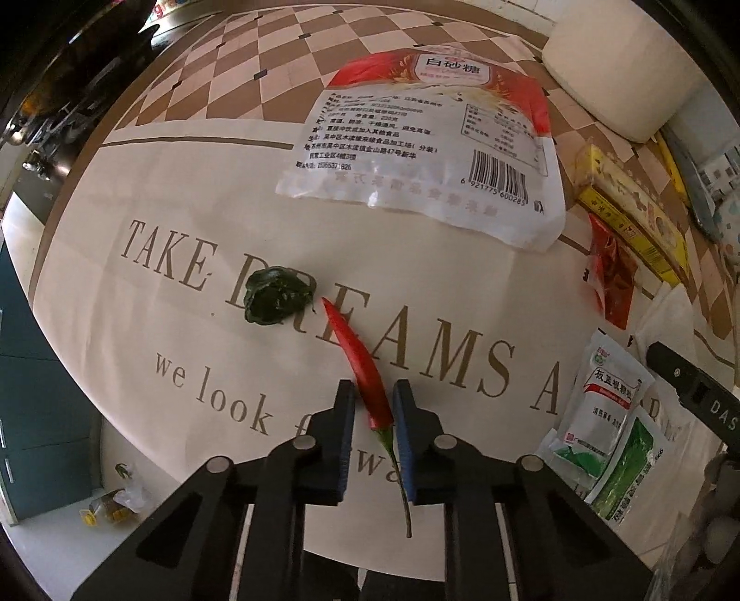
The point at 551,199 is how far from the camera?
roughly 4.7 inches
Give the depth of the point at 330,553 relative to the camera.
roughly 4.4 inches
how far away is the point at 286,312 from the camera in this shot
roughly 5.1 inches
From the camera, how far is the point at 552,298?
roughly 5.2 inches
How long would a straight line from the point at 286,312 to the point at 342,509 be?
roughly 4.1 inches
